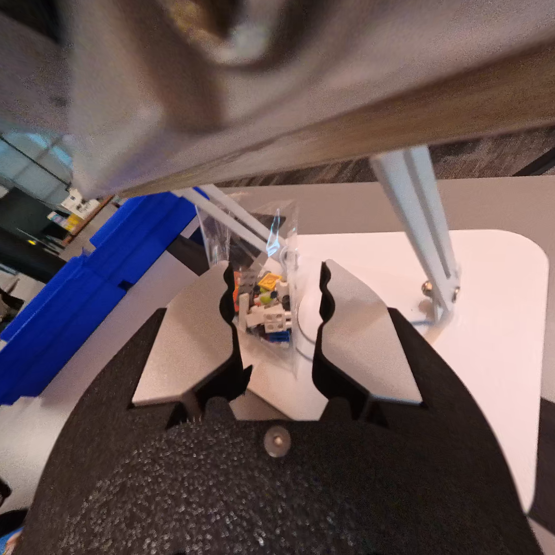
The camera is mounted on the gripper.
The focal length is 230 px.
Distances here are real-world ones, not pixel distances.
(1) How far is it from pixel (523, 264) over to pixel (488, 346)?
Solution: 0.057 meters
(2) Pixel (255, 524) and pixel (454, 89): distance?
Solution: 0.079 meters
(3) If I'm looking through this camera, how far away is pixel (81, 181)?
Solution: 0.088 meters
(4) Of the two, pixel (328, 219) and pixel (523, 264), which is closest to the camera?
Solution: Pixel (523, 264)
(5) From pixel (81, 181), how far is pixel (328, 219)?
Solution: 0.228 meters
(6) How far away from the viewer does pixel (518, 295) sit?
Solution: 0.132 meters
